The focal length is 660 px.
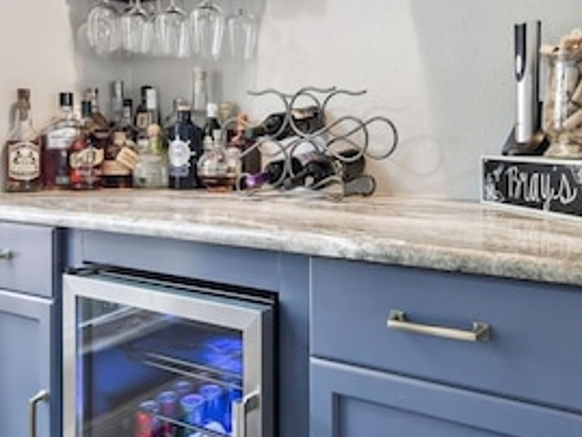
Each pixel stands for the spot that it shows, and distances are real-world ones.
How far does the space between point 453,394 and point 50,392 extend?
37.9 inches

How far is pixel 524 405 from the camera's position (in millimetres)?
901

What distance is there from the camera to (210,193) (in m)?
1.86

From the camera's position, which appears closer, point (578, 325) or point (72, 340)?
point (578, 325)

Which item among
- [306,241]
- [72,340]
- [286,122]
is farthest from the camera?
[286,122]

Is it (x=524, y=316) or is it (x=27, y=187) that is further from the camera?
(x=27, y=187)

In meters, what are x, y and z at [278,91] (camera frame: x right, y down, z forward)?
(-0.04, -0.38, 1.92)

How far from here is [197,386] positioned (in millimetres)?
1478

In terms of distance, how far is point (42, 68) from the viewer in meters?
2.03

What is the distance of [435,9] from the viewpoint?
1.64 meters

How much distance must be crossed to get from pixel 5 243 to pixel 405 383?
1.05 metres

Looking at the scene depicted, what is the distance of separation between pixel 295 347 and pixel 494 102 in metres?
0.82

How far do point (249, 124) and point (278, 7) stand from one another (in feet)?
1.18

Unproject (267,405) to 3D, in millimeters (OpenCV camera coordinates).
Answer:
(-37, 314, 1168)

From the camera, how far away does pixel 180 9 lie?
6.86ft

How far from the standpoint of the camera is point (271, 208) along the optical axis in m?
1.45

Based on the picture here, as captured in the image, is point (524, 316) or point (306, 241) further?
point (306, 241)

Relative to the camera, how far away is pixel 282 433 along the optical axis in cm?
118

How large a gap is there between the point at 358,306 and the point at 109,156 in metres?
1.25

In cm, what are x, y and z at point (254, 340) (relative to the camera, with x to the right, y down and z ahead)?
(-6, 20, 115)

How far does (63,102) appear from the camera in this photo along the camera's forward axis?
6.60 feet

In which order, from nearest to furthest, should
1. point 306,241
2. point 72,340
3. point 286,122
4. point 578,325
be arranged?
point 578,325 → point 306,241 → point 72,340 → point 286,122

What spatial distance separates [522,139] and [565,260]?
0.57m
